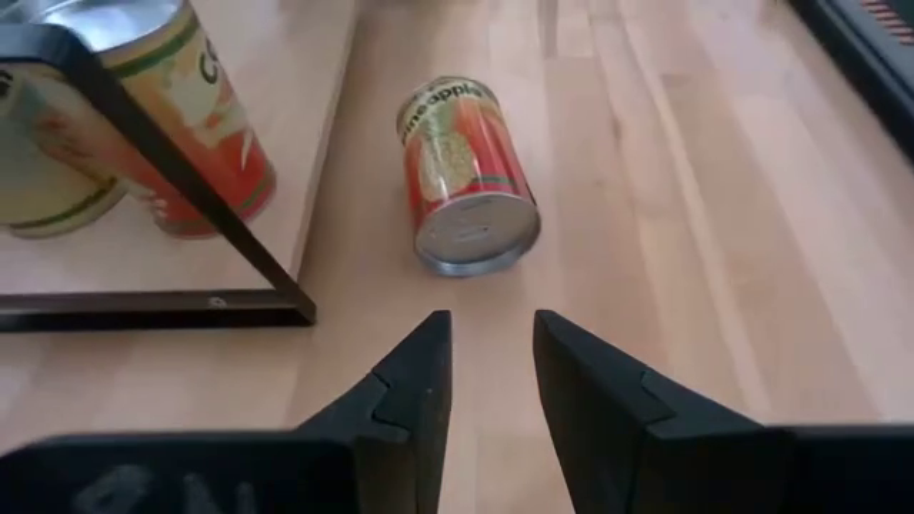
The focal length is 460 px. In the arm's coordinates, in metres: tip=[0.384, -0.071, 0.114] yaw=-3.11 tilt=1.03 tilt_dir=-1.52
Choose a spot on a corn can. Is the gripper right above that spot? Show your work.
Corn can: at (62, 187)
Spot straight below the gripper: (489, 468)
Error right in the picture ≈ -0.208 m
Error up in the picture ≈ 0.111 m
Picture right, in the arm's axes = (cos(yaw), sin(yaw)) = (cos(-3.11), sin(-3.11)) = (-1.000, -0.032)
Picture up, in the arm's axes = (-sin(yaw), cos(yaw)) = (0.032, -1.000)
Move = error right · picture right + error up · picture up = -0.208 · (-1.000, -0.032) + 0.111 · (0.032, -1.000) = (0.212, -0.104) m
Goal = tip + move = (0.384, -0.071) + (0.212, -0.104) = (0.596, -0.175) m
Distance to move = √(0.212² + (-0.104)²) = 0.236 m
Lined up (within 0.02 m)? 0.236 ≥ 0.02, so no
